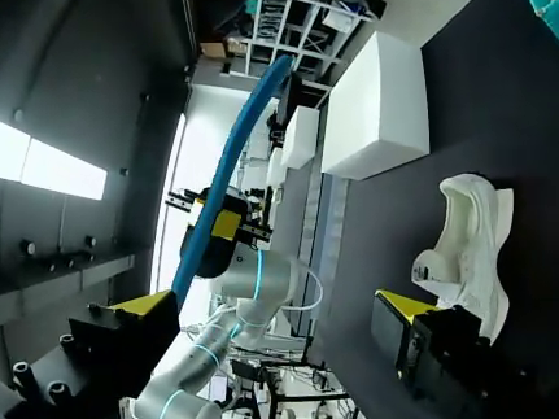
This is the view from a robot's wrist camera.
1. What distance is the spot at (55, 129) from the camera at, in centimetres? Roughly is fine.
It's about 215 centimetres away.
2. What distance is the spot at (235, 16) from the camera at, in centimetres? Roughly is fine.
It's about 292 centimetres away.
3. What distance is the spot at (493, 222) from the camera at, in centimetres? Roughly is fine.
It's about 30 centimetres away.
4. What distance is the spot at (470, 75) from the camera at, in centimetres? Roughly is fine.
It's about 40 centimetres away.
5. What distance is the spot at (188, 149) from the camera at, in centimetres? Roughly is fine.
It's about 480 centimetres away.
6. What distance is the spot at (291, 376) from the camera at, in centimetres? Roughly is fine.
It's about 359 centimetres away.
